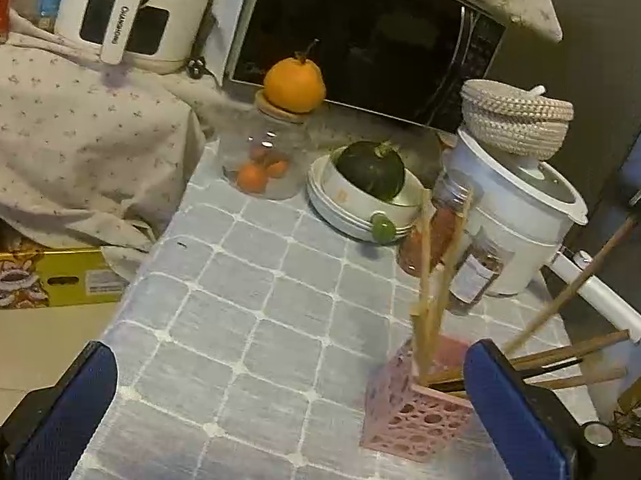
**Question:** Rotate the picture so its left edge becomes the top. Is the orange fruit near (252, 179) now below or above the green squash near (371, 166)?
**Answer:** above

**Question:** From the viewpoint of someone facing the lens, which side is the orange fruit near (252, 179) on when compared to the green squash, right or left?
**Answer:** right

